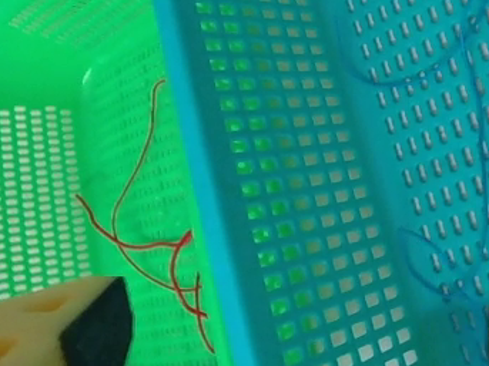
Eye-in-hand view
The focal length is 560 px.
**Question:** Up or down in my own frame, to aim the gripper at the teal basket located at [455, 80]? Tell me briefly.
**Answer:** It's down in the gripper's frame.

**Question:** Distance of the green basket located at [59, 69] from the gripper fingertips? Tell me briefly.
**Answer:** 42.9 cm from the fingertips.

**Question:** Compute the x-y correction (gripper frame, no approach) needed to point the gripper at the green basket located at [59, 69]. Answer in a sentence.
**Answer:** It's 20.8 cm left and 11.0 cm down in the gripper's frame.

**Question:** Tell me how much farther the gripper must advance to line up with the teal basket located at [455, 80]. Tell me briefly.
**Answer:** Approx. 19.1 cm.

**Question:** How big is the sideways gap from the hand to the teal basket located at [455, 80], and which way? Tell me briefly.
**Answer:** 7.4 cm right or so.

